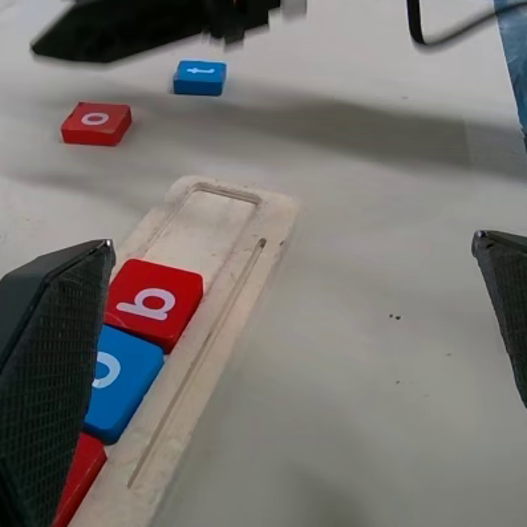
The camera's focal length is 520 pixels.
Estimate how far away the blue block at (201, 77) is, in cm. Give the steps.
Physical span ≈ 3.3 cm
Opposite edges: (173, 76), (224, 79)
Apparent span = √((224 − 173)² + (79 − 76)²) = 51 px
Distance = focal length × physical span ÷ apparent span = 520 × 3.3 ÷ 51 = 33.6 cm
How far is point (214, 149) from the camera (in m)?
0.279
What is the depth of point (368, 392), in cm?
16.7
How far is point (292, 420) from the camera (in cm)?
15.8
